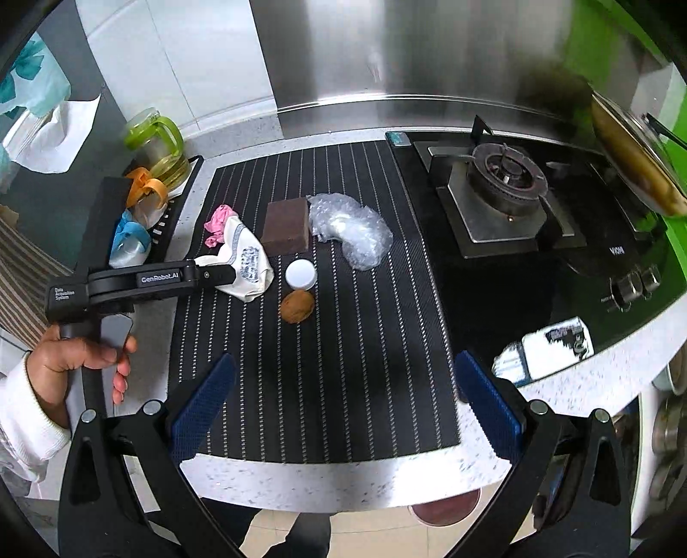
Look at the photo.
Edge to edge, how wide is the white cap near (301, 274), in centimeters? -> 3.4
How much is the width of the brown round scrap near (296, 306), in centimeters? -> 3.2
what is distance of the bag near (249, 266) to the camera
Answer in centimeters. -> 27.4
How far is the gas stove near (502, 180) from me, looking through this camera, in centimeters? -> 28.0
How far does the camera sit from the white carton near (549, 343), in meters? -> 0.211
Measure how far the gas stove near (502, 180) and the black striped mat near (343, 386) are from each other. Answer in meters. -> 0.309
